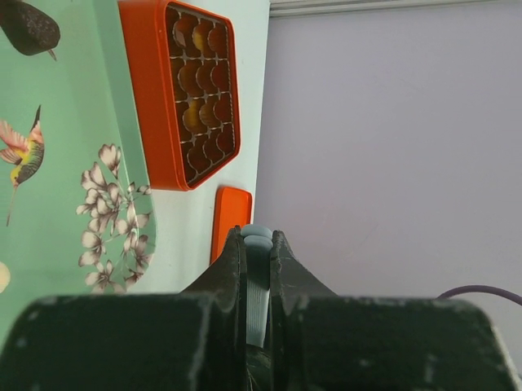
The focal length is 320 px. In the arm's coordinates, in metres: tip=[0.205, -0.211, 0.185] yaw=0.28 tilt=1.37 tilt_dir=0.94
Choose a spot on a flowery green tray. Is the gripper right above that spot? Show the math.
Flowery green tray: at (78, 226)
Where the gripper would land: left of the picture
Offset right in the picture ≈ 0.069 m
Offset up in the picture ≈ -0.031 m
Picture right, in the arm's axes = (cos(yaw), sin(yaw)) = (cos(0.28), sin(0.28)) = (0.961, 0.276)
Picture up, in the arm's axes = (-sin(yaw), cos(yaw)) = (-0.276, 0.961)
Move = offset right × picture right + offset up × picture up = 0.069 × (0.961, 0.276) + (-0.031) × (-0.276, 0.961) = (0.075, -0.011) m
Target = tip + move = (0.205, -0.211) + (0.075, -0.011) = (0.280, -0.222) m
Length of the move = √(0.075² + (-0.011)²) = 0.076 m
Lined up (within 0.02 m)? 0.076 ≥ 0.02, so no
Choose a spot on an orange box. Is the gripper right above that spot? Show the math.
Orange box: at (180, 44)
Where the gripper would land: left of the picture
Offset right in the picture ≈ 0.191 m
Offset up in the picture ≈ 0.133 m
Picture right, in the arm's axes = (cos(yaw), sin(yaw)) = (cos(0.28), sin(0.28)) = (0.961, 0.276)
Picture up, in the arm's axes = (-sin(yaw), cos(yaw)) = (-0.276, 0.961)
Move = offset right × picture right + offset up × picture up = 0.191 × (0.961, 0.276) + 0.133 × (-0.276, 0.961) = (0.147, 0.181) m
Target = tip + move = (0.205, -0.211) + (0.147, 0.181) = (0.352, -0.030) m
Length of the move = √(0.147² + 0.181²) = 0.233 m
Lined up (within 0.02 m)? 0.233 ≥ 0.02, so no
